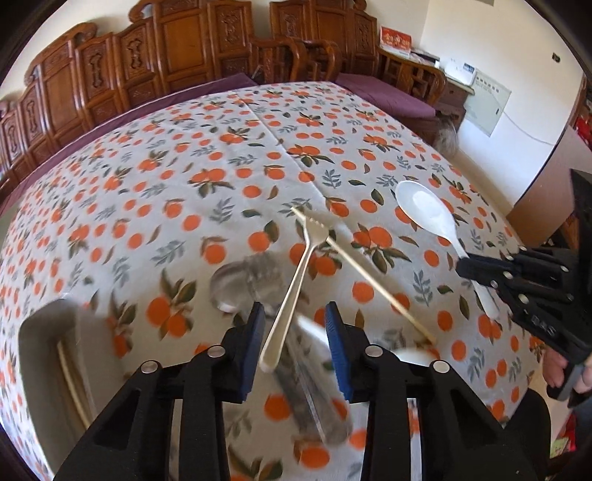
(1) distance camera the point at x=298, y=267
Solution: It's roughly 0.193 meters from the lens.
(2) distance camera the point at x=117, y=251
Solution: It's roughly 0.195 meters from the lens.
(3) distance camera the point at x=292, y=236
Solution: It's roughly 0.218 meters from the lens.
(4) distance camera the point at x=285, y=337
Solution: It's roughly 0.167 meters from the lens.
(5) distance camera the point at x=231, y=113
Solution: It's roughly 0.370 meters from the lens.
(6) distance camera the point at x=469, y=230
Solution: It's roughly 0.246 meters from the lens.
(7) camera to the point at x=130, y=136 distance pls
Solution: Estimated at 0.336 meters.
